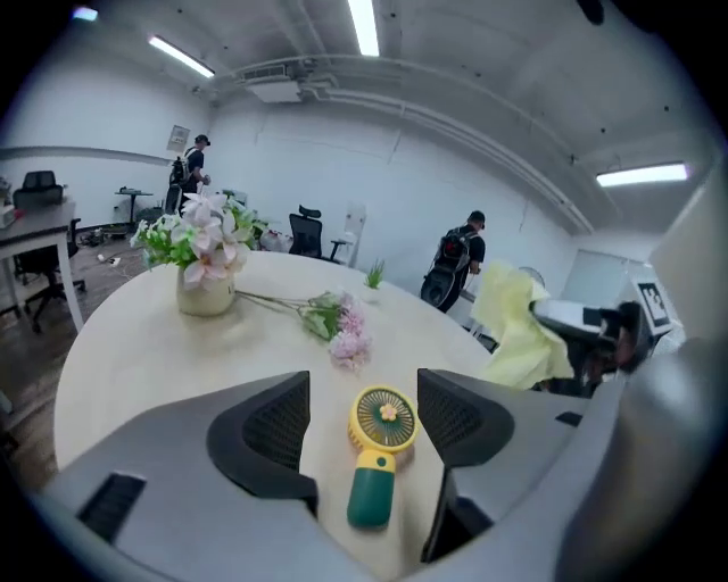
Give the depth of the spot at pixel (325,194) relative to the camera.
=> Roughly 2.680 m.
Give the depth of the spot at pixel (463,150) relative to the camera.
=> Roughly 2.211 m.
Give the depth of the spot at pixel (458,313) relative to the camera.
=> Roughly 2.855 m.
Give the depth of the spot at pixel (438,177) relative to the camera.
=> Roughly 2.411 m.
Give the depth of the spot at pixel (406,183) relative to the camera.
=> Roughly 2.501 m.
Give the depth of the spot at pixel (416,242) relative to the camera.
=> Roughly 2.718 m.
